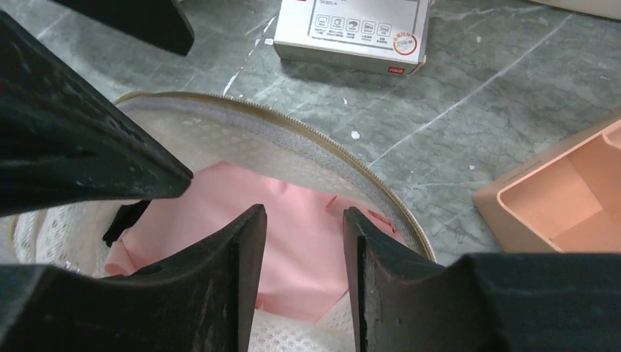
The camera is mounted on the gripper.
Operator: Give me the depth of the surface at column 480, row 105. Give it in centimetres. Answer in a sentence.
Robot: It's roughly 26.0 centimeters from the lens.
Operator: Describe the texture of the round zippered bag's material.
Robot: White mesh with small holes
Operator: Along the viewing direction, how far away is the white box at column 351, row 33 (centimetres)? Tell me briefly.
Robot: Maybe 23.8 centimeters.
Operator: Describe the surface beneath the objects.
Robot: Grey marble-look surface with pale veins
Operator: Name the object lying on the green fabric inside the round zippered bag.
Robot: The fabric in the bag is pink, not green
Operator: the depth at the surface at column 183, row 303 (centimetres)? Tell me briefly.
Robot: Looks like 6.4 centimeters.
